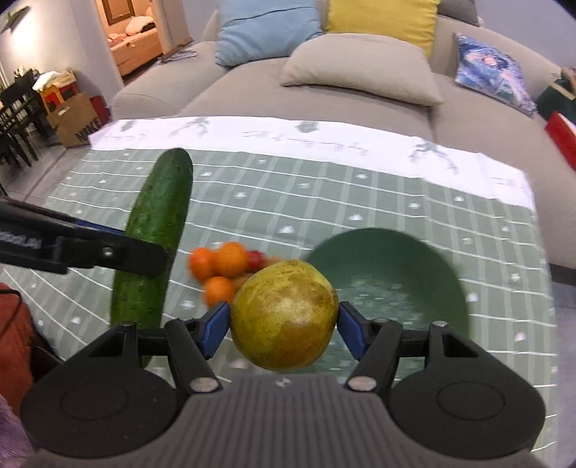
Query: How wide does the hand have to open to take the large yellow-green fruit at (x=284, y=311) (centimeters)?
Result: approx. 5.6 cm
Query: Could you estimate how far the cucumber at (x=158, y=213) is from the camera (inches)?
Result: approx. 5.9 in
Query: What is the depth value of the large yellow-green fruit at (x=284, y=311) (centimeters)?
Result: approx. 11.9 cm
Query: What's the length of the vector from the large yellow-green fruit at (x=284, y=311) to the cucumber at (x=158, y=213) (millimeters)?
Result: approx. 94 mm
